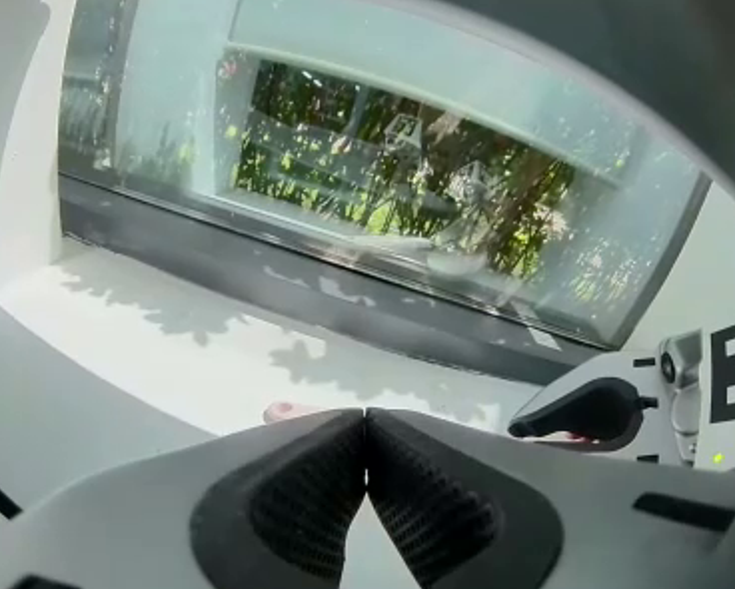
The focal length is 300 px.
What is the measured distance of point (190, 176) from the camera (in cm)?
50.6

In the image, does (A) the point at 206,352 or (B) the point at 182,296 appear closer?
(A) the point at 206,352

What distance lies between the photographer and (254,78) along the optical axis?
43.5 cm

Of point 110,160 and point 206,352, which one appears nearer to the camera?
point 206,352

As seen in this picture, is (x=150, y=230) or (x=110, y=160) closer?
(x=150, y=230)

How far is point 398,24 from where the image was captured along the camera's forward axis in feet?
1.184

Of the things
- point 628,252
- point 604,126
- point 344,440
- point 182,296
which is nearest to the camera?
point 344,440

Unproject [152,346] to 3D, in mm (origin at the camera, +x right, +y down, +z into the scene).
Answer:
(-205, 53, 254)

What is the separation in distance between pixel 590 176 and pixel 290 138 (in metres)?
0.528

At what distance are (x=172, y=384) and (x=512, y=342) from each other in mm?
382

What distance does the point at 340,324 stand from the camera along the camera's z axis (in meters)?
0.355

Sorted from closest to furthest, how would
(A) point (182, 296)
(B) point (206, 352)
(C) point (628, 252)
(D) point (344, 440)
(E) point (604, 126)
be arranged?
(D) point (344, 440) → (B) point (206, 352) → (A) point (182, 296) → (E) point (604, 126) → (C) point (628, 252)

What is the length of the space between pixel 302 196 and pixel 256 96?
20.2cm

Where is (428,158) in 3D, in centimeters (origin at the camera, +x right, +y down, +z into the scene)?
(10.2, -22.5, 46.4)

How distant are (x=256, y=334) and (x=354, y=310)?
112 mm

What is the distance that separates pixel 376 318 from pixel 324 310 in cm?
6.1

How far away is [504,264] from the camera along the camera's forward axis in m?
0.500

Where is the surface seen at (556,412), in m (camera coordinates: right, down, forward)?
(0.134, 0.086, 0.191)

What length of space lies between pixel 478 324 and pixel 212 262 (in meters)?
0.341

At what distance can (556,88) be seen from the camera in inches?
14.48

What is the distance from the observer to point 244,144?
19.37 inches

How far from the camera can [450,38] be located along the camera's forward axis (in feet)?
1.181

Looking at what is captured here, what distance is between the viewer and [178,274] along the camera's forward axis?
34.4cm
